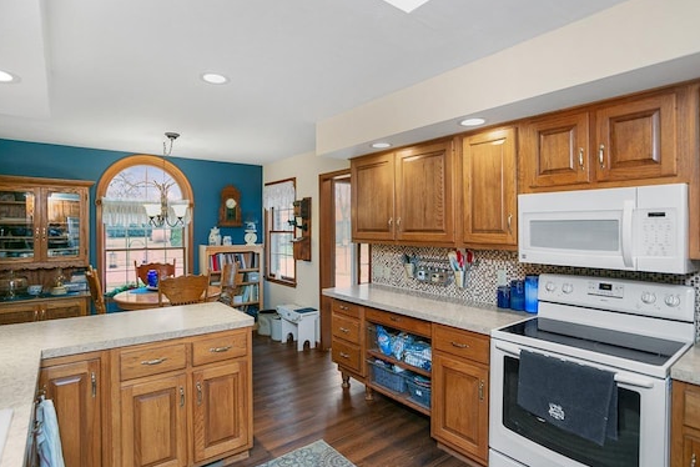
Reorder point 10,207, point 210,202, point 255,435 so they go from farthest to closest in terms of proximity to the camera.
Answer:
point 210,202 > point 10,207 > point 255,435

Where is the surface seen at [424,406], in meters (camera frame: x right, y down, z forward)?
(0.54, 1.25, 2.78)

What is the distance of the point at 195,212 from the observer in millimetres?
5590

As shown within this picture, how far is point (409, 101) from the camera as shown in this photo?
2690mm

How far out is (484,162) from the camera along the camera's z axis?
2611 millimetres

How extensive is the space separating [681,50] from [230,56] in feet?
7.03

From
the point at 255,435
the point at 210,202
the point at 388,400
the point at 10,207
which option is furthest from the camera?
the point at 210,202

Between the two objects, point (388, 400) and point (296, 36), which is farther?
point (388, 400)

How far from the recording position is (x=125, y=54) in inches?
85.8

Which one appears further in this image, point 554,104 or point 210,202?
point 210,202

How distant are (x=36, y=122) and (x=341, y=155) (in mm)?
2904

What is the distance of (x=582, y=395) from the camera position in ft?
5.76

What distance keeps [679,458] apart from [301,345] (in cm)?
374

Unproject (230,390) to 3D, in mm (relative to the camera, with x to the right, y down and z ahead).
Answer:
(-741, 969, 2391)

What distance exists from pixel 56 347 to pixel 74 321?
1.97 feet

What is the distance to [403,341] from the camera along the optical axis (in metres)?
2.96

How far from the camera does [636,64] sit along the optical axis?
5.41ft

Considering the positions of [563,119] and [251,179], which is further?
[251,179]

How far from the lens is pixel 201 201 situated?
564cm

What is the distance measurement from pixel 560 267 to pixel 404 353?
1251 mm

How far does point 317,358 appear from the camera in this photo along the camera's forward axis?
4.45 meters

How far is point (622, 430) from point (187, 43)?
2.81 meters

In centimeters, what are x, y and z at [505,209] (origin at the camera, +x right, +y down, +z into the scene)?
(101, -16, 249)
